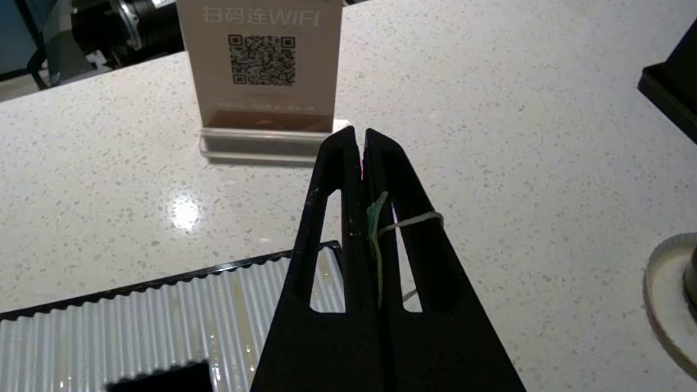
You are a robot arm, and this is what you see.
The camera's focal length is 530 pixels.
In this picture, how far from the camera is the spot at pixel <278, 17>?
Approximately 32 cm.

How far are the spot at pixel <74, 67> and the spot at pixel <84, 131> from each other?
Straight line: 105 cm.

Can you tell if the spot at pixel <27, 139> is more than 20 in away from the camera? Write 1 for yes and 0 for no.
0

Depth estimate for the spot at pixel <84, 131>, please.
Close to 40 cm.

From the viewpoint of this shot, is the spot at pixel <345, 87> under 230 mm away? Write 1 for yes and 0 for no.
0

